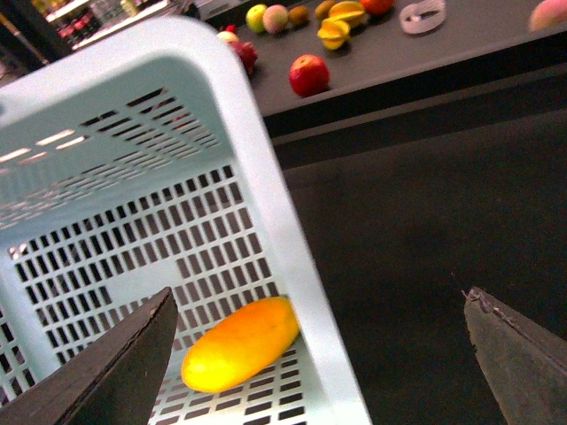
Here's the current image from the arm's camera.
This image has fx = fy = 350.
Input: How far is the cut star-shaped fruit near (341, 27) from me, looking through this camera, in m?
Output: Approximately 0.897 metres.
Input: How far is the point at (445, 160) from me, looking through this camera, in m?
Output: Approximately 0.570 metres.
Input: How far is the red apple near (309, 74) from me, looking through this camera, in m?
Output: Approximately 0.798 metres.
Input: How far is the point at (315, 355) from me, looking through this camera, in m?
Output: Approximately 0.169 metres.
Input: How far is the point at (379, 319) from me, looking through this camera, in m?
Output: Approximately 0.473 metres.
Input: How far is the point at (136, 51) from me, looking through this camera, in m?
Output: Approximately 0.155 metres.
